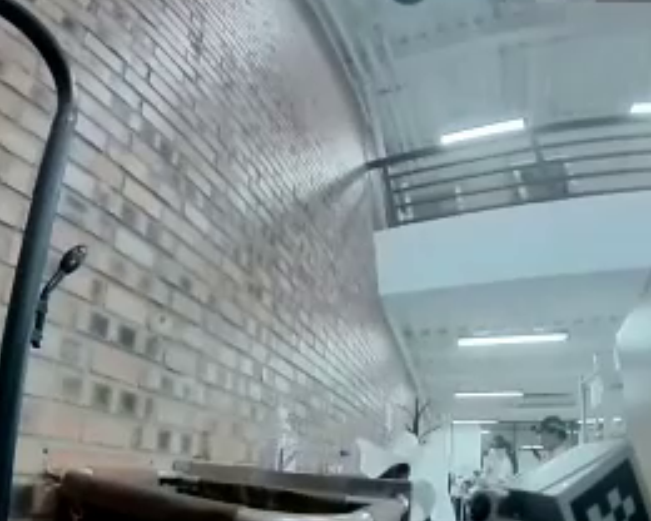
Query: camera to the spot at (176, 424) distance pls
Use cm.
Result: 70.3 cm
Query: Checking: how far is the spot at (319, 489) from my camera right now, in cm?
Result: 55.3 cm
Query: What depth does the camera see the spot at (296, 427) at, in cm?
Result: 134.1 cm
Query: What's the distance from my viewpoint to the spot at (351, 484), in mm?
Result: 544 mm
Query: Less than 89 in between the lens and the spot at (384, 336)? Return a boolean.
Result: False
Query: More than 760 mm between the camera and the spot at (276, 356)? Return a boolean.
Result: True
